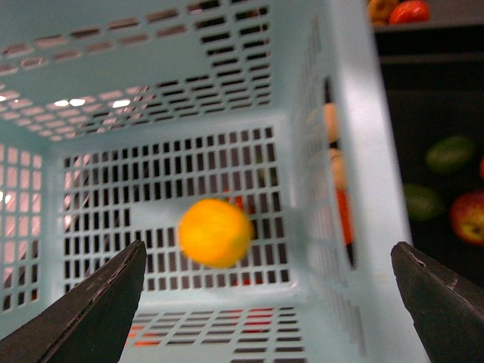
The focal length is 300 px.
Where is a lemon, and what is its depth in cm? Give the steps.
Position in the image: (215, 232)
Opposite edges: (214, 198), (218, 268)
Size in pixels = sqrt((218 - 214)^2 + (268 - 198)^2) = 70 px
Real size ≈ 6.8 cm
Distance from the camera = focal length * real size / size in pixels = 300 * 6.8 / 70 = 29.1 cm
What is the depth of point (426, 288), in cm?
8.3
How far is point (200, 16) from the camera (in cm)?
20.8
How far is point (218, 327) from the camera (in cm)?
28.3
